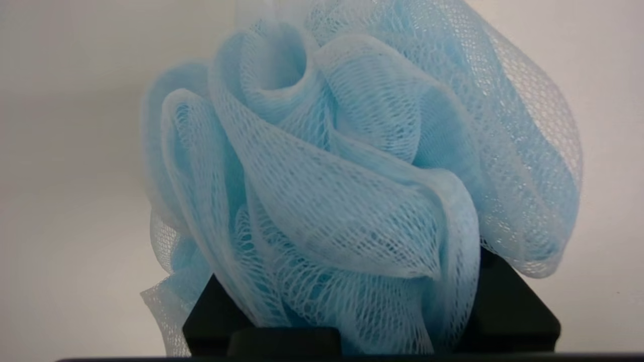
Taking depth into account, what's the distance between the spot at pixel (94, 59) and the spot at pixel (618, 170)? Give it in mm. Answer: 267
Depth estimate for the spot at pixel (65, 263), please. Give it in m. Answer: 0.18
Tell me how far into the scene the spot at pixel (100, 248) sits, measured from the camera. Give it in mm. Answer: 181
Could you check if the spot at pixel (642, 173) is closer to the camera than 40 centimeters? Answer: Yes.
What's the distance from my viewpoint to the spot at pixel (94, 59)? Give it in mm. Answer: 146
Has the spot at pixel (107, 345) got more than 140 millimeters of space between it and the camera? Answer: Yes.
